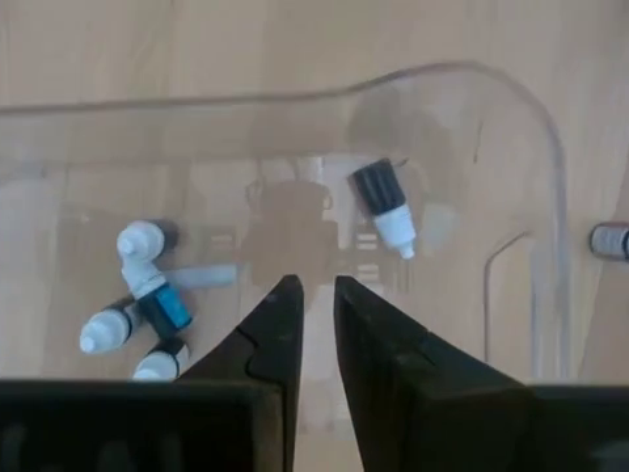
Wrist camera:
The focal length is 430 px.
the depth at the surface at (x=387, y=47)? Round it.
21cm

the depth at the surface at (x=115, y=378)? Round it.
21cm

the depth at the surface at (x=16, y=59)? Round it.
20cm

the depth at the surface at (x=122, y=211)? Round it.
21cm

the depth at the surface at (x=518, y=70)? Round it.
22cm

